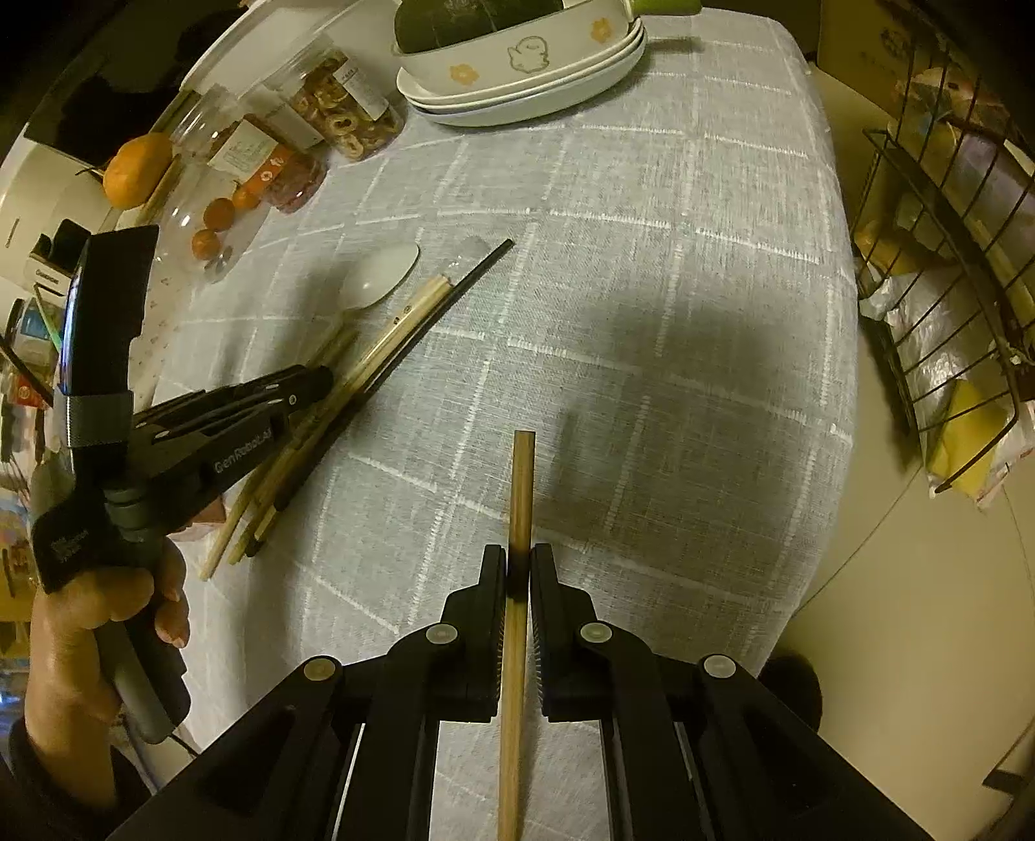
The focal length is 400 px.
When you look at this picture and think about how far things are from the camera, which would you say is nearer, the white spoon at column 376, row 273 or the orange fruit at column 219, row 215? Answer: the white spoon
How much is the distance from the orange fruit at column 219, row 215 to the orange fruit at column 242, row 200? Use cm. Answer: 4.9 centimetres
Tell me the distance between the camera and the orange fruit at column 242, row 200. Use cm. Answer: 27.8 centimetres
